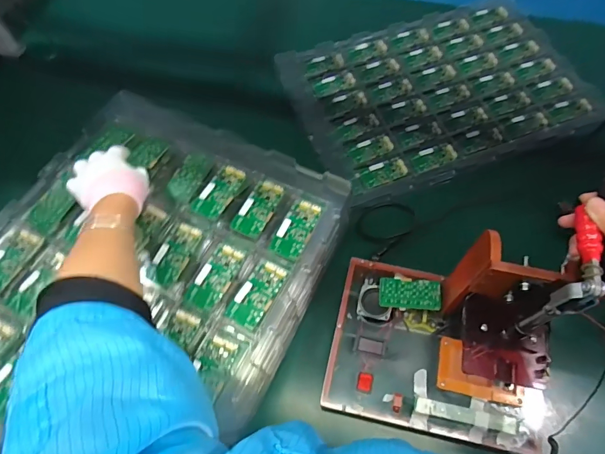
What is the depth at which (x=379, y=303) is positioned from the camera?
60.3 centimetres

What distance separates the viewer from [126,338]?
302 millimetres

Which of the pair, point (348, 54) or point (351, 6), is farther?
point (351, 6)

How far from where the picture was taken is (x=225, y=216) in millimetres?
604

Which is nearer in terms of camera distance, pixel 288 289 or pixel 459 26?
pixel 288 289

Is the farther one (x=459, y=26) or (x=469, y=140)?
(x=459, y=26)

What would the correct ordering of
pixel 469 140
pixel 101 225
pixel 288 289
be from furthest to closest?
pixel 469 140
pixel 288 289
pixel 101 225

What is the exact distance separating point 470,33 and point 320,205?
0.695 m

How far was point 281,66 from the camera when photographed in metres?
0.930

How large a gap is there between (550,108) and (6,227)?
41.12 inches

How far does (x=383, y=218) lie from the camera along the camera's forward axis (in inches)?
29.02

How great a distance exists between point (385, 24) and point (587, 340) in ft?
2.782

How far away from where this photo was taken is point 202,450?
24.9 cm

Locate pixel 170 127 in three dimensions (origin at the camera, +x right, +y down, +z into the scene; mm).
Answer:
(-244, -184, 745)

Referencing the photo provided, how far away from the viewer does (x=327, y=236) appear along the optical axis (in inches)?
23.16

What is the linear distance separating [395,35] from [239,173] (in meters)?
0.608

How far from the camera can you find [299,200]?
1.987 ft

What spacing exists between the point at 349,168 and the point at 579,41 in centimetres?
61.8

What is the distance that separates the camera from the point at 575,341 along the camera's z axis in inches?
24.50

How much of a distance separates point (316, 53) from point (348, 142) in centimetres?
26.0

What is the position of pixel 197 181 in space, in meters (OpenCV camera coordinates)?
(-0.167, -0.072, 0.638)

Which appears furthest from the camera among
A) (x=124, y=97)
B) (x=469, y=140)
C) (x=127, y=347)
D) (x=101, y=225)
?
(x=469, y=140)

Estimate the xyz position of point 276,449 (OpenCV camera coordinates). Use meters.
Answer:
(-0.017, 0.145, 0.249)
